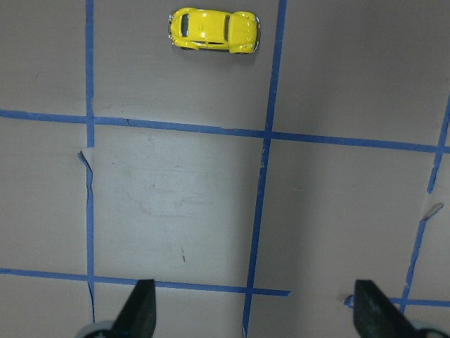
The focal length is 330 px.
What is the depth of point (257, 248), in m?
0.49
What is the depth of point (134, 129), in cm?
44.6
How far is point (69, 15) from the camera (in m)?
0.41
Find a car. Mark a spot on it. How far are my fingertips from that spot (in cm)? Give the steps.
Where the fingertips would meet: at (252, 287), depth: about 16.0 cm
Car: at (199, 29), depth: about 38.7 cm
Ahead = object depth - fingertip depth = 38.7 - 16.0 = 22.7 cm
Right of the fingertips: about -4.5 cm
Down from the fingertips: about -22.4 cm
Total distance = sqrt(ahead^2 + right^2 + down^2) = sqrt(22.7^2 + (-4.5)^2 + (-22.4)^2) = 32.2 cm
